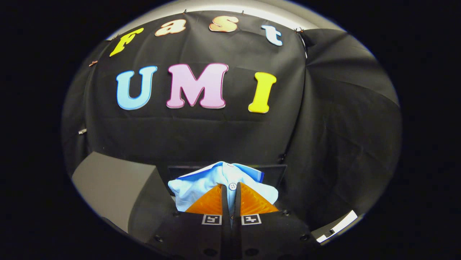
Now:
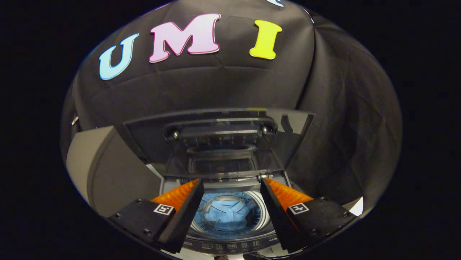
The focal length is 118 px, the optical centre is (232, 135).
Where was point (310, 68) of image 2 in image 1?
[298, 116]
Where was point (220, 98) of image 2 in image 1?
[222, 146]
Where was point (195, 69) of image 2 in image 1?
[205, 121]
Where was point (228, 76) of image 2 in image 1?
[230, 128]
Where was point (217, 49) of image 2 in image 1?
[223, 105]
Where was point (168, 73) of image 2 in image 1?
[182, 121]
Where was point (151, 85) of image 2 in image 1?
[166, 128]
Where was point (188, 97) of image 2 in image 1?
[197, 143]
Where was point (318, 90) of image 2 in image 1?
[304, 135]
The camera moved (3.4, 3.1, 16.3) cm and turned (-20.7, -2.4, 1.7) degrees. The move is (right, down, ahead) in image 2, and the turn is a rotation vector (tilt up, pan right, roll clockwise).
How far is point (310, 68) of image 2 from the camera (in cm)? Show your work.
In image 1: (298, 116)
Lens distortion: too large to triangulate
Depth ≈ 51.1 cm
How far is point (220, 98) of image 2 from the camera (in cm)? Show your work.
In image 1: (222, 146)
Lens distortion: too large to triangulate
Depth ≈ 61.7 cm
